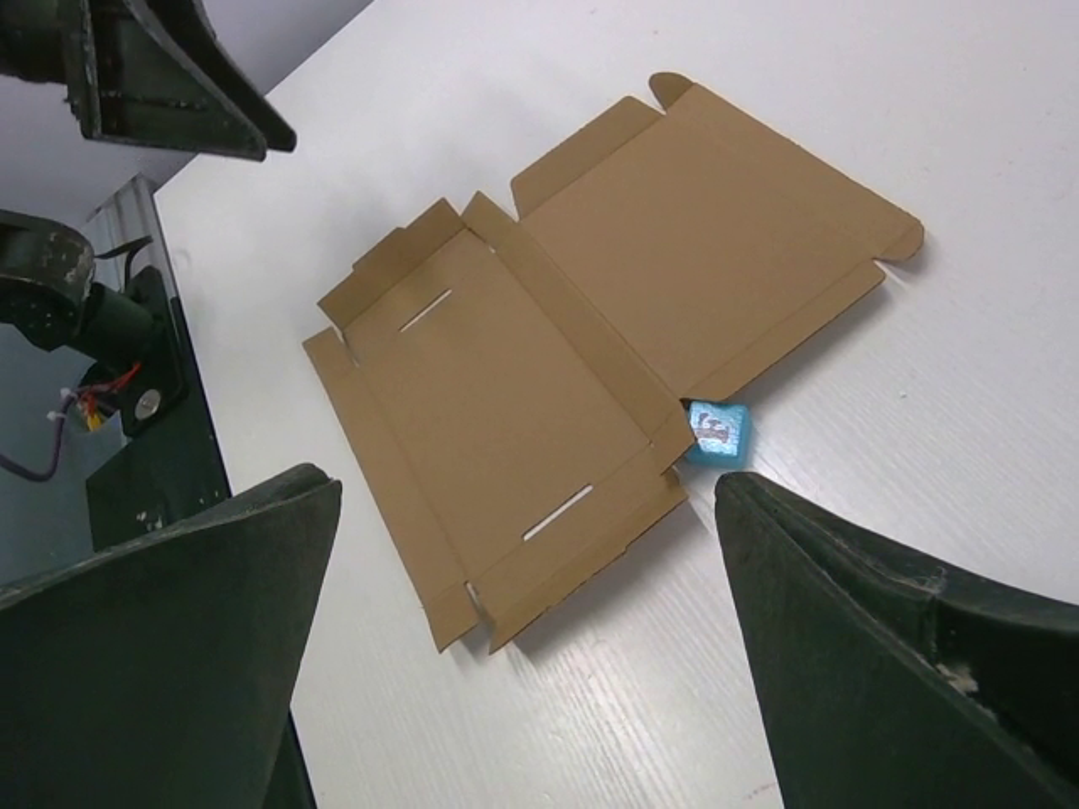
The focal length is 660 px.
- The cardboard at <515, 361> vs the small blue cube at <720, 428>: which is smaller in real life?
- the small blue cube
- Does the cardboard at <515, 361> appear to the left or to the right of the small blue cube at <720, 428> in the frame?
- left
